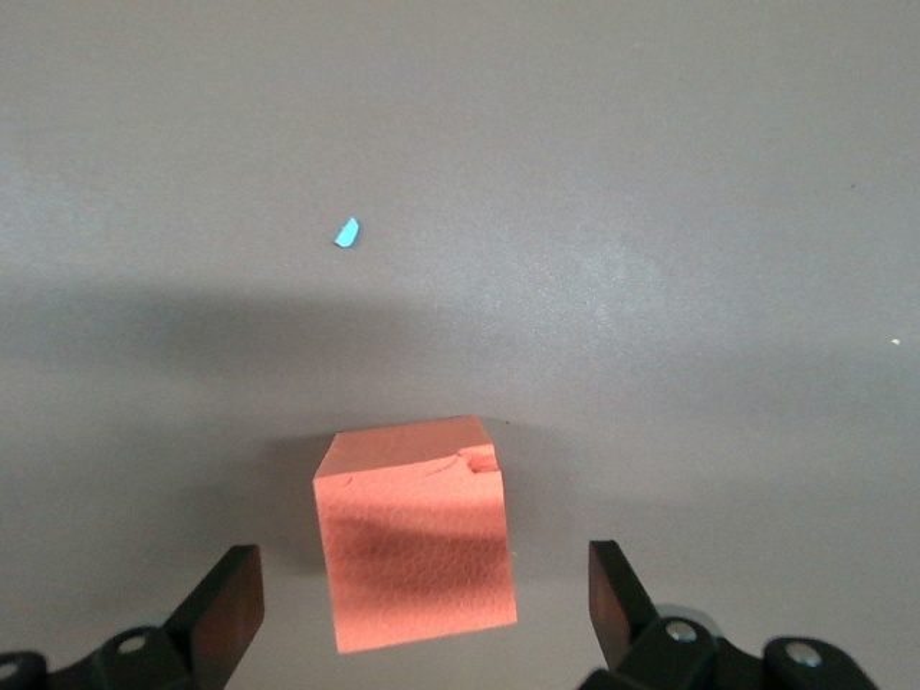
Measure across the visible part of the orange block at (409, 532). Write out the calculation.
True size ≈ 6.0 cm
Opposite edges: (323, 545), (505, 518)
Size in the image = sqrt((505 - 323)^2 + (545 - 518)^2) = 184 px
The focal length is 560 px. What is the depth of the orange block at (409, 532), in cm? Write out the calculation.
Depth = focal length * true size / size in the image = 560 * 6.0 / 184 = 18.3 cm
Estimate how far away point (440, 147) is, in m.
0.22
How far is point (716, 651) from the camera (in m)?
0.10
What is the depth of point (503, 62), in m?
0.22
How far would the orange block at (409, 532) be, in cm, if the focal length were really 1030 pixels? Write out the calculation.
Depth = focal length * true size / size in the image = 1030 * 6.0 / 184 = 33.6 cm
